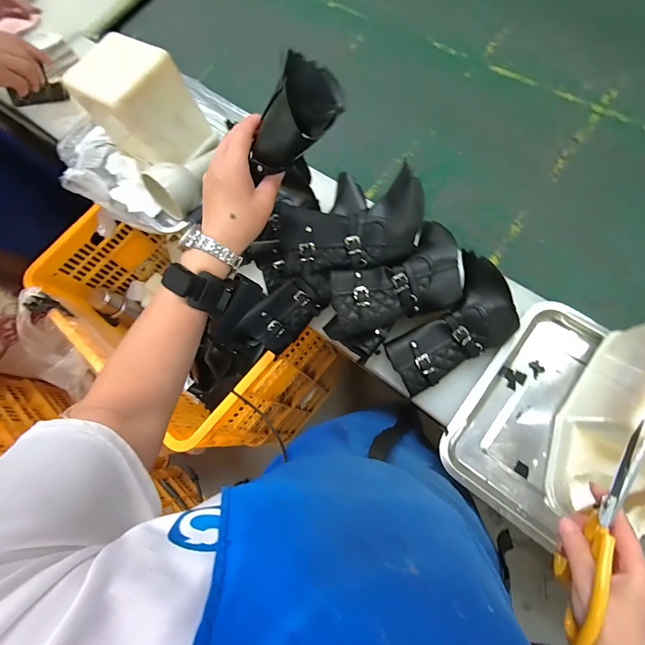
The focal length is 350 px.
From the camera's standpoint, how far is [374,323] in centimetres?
49.6

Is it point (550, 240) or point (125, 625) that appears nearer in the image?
point (125, 625)

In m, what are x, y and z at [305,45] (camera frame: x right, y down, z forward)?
(-0.038, -0.665, 0.871)

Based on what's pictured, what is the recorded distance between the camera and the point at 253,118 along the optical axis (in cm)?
34.7

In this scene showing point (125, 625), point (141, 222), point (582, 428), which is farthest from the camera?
point (141, 222)

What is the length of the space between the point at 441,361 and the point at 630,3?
35.33 inches

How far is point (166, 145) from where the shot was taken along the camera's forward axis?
2.176 ft

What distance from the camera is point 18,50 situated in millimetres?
587

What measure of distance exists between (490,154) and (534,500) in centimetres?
59.0

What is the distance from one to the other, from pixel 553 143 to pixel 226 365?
2.690 feet

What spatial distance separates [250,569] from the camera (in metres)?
0.16

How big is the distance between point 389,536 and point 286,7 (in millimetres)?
1178

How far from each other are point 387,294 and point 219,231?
0.24 metres

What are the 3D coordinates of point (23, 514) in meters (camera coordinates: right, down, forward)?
(-0.152, 0.099, 0.185)

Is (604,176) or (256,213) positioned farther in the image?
(604,176)

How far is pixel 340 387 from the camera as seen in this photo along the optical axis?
1.30 metres

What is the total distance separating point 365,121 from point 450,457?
80.6 cm

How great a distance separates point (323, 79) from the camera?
0.39m

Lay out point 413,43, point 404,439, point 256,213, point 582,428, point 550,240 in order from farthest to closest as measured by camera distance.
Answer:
1. point 413,43
2. point 550,240
3. point 404,439
4. point 582,428
5. point 256,213

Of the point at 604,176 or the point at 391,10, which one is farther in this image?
the point at 391,10

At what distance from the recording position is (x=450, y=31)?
826mm

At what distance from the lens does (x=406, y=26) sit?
83.3 cm

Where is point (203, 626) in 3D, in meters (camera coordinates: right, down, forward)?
(-0.045, 0.116, 0.133)
